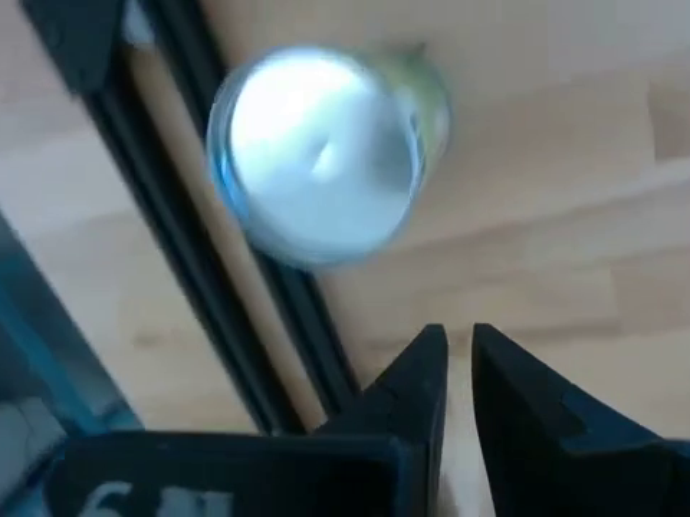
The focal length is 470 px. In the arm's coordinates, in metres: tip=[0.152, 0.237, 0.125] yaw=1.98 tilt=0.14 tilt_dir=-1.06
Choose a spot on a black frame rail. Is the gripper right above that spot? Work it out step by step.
Black frame rail: pixel (75, 26)
Spot straight below the gripper: (473, 203)
Gap right in the image ≈ -0.186 m
Gap up in the image ≈ 0.084 m
Image right, in the arm's axes = (cos(yaw), sin(yaw)) = (cos(1.98), sin(1.98)) = (-0.398, 0.917)
Image up, in the arm's axes = (-sin(yaw), cos(yaw)) = (-0.917, -0.398)
Move = gap right × image right + gap up × image up = -0.186 × (-0.398, 0.917) + 0.084 × (-0.917, -0.398) = (-0.003, -0.204) m
Target = tip + move = (0.152, 0.237) + (-0.003, -0.204) = (0.149, 0.033) m
Distance to move = √((-0.003)² + (-0.204)²) = 0.204 m
Lined up (within 0.02 m)? 0.204 ≥ 0.02, so no
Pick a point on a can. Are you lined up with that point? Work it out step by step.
Can: pixel (331, 117)
Spot straight below the gripper: (473, 203)
Gap right in the image ≈ -0.041 m
Gap up in the image ≈ 0.049 m
Image right, in the arm's axes = (cos(yaw), sin(yaw)) = (cos(1.98), sin(1.98)) = (-0.398, 0.917)
Image up, in the arm's axes = (-sin(yaw), cos(yaw)) = (-0.917, -0.398)
Move = gap right × image right + gap up × image up = -0.041 × (-0.398, 0.917) + 0.049 × (-0.917, -0.398) = (-0.029, -0.057) m
Target = tip + move = (0.152, 0.237) + (-0.029, -0.057) = (0.123, 0.180) m
Distance to move = √((-0.029)² + (-0.057)²) = 0.064 m
Lined up (within 0.02 m)? 0.064 ≥ 0.02, so no
